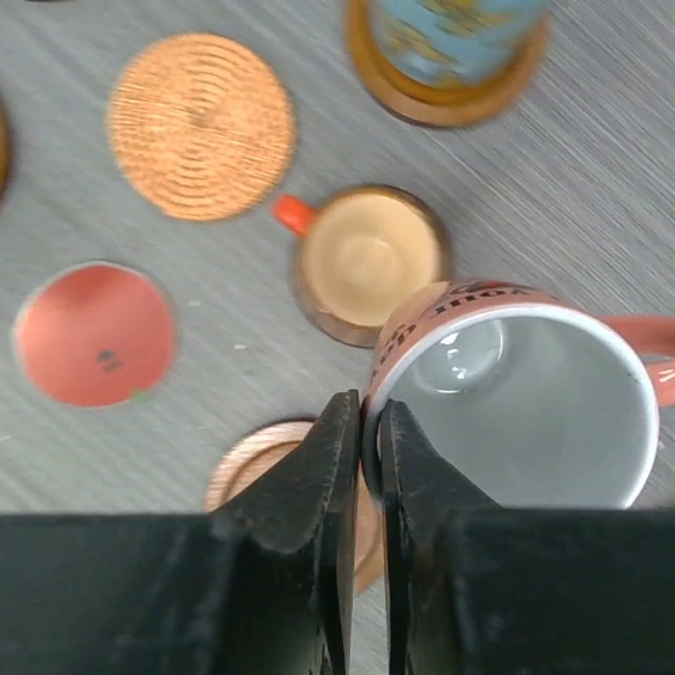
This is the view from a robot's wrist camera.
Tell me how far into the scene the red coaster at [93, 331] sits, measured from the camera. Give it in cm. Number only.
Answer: 33.4
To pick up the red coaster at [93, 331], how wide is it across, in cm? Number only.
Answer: 8.7
